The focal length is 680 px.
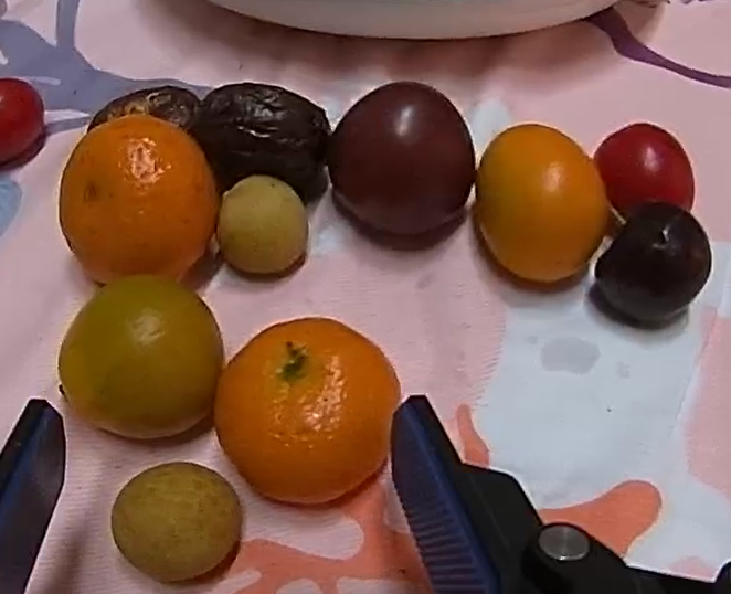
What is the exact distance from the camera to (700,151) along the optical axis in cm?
20.9

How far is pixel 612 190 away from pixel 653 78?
9.0 cm

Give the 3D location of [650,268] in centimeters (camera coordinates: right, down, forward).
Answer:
(7.0, -0.6, 15.5)

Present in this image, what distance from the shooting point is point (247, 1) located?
220 millimetres

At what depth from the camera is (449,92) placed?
22.5cm

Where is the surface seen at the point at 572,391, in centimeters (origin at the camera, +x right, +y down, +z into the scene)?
(5.0, 2.3, 15.7)

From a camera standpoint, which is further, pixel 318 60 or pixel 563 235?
pixel 318 60

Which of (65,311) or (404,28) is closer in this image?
(65,311)

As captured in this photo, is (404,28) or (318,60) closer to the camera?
(404,28)

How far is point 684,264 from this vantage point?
0.502 feet

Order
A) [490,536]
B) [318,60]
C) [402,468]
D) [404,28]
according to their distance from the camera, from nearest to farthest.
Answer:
[490,536]
[402,468]
[404,28]
[318,60]

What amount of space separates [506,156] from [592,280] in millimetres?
42

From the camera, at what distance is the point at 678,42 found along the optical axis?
249 mm

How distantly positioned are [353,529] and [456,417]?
0.114 feet

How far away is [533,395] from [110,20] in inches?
9.29

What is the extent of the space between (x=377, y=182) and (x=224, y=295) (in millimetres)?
49

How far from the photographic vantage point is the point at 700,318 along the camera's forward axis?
0.552 feet

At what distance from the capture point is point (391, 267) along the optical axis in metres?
0.182

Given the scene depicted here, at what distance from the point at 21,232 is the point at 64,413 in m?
0.071

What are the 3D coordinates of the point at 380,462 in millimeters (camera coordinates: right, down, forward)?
(4, 34, 137)

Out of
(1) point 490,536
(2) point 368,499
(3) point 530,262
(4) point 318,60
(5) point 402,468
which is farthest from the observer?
(4) point 318,60

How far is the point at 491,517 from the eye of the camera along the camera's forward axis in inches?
3.55

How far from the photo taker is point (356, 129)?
0.170m
